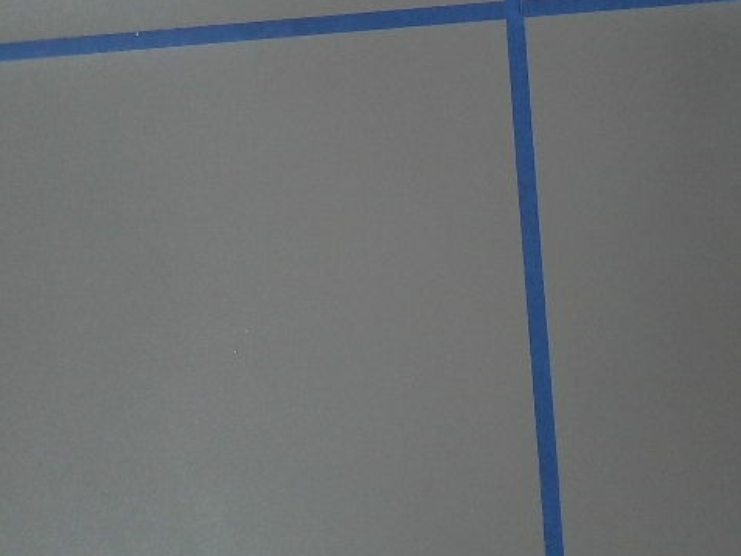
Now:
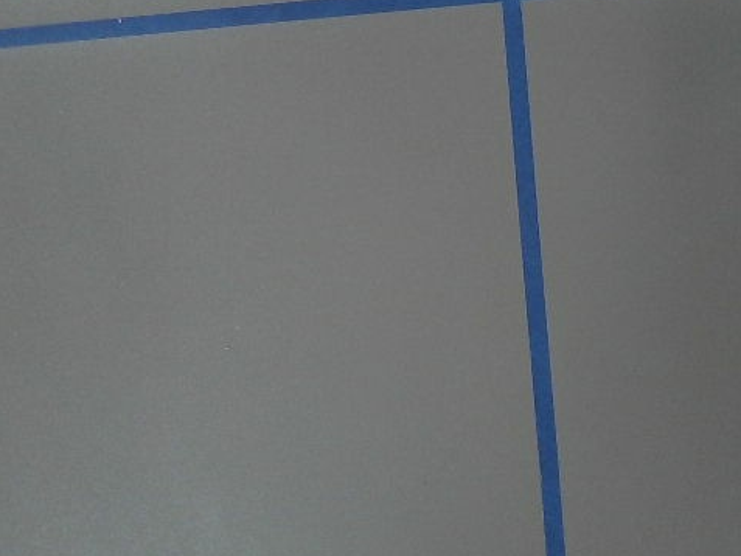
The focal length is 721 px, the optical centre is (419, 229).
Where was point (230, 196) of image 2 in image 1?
[241, 204]
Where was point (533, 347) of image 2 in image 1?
[534, 353]
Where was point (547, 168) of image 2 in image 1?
[548, 180]
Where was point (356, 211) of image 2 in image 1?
[363, 220]
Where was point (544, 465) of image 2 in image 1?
[543, 469]
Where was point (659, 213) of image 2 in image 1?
[657, 224]
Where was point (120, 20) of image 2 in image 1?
[137, 33]
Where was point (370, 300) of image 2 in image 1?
[375, 306]
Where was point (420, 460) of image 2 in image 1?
[422, 463]
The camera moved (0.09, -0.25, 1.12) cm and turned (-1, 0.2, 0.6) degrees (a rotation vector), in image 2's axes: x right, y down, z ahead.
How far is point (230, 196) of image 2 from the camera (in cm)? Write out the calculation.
Same point in image 1: (241, 204)
Lens distortion: small
Corrected for the turn = (241, 204) rotated by (1, -0.2, -0.6) degrees = (238, 193)
Parallax in x = 238 - 230 = 8 px, too small to triangulate
Depth by eye ≈ 38.3 cm
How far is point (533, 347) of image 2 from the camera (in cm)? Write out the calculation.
Same point in image 1: (534, 353)
Lens distortion: small
Corrected for the turn = (534, 353) rotated by (1, -0.2, -0.6) degrees = (532, 339)
Parallax in y = 339 - 347 = -8 px, too small to triangulate
Depth by eye ≈ 37.8 cm
